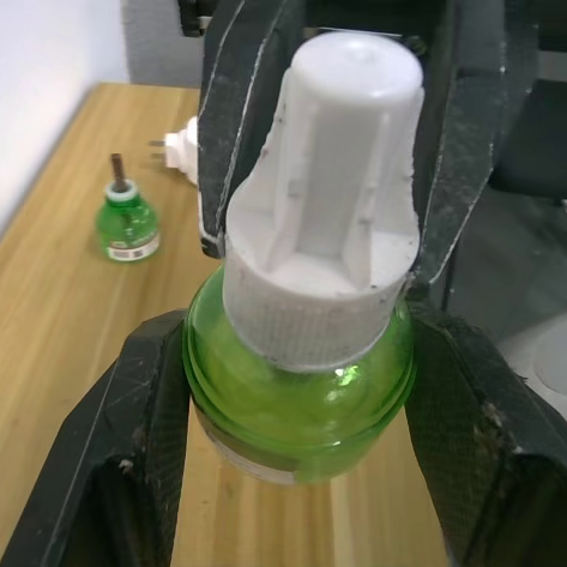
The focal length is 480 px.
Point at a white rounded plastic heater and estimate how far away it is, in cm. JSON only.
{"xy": [184, 146], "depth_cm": 40.4}
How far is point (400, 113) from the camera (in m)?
0.051
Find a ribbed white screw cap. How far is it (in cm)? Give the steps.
Pixel: (317, 348)
Endpoints: (316, 369), (331, 34)
Span in pixels = √((331 - 316)² + (369 - 34)²) = 335 px
Actual span ≈ 4.3 cm
Distance from the camera = focal length × actual span / span in pixels = 480 × 4.3 / 335 = 6.2 cm
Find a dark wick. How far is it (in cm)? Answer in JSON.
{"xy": [118, 169], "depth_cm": 30.8}
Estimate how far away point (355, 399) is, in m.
0.073
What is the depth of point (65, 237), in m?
0.367
